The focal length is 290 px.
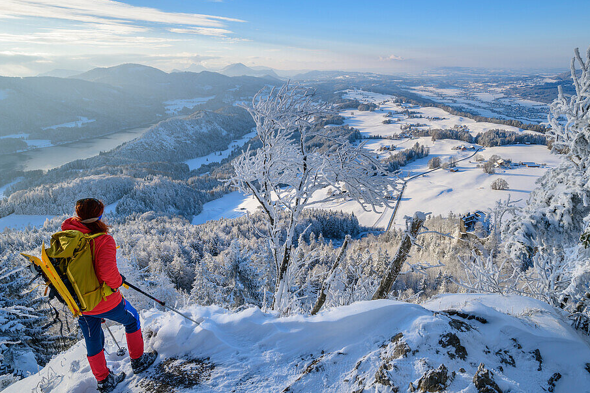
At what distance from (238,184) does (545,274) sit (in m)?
9.74

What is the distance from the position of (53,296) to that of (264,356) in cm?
274

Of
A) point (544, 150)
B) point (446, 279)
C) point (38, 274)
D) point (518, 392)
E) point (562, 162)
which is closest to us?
point (518, 392)

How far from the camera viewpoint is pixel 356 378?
3.47m

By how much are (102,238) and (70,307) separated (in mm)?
921

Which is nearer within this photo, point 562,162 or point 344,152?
point 562,162

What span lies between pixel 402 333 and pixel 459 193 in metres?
72.3

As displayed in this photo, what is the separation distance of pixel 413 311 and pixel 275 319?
2.17m

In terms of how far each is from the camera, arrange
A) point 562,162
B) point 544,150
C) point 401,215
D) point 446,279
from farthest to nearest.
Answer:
point 544,150 > point 401,215 > point 446,279 > point 562,162

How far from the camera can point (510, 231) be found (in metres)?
3.97

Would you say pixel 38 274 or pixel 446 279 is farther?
pixel 446 279

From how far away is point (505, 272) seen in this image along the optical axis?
12.7 m

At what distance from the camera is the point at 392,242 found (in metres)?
52.7

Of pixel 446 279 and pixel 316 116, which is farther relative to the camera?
pixel 446 279

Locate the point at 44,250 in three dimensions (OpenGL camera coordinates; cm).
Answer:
(-288, -61, -353)

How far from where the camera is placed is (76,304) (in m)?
3.74

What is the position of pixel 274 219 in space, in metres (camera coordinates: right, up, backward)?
(-0.55, -0.62, -8.17)

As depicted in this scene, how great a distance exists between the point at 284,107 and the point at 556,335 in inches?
254

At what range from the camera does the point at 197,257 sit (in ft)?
139

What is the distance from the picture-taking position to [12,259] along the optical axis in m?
29.9

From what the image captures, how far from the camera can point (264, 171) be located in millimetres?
7343

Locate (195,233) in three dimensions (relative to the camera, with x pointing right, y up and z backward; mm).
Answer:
(-16892, -6154, -51002)

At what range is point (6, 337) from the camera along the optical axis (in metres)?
13.7
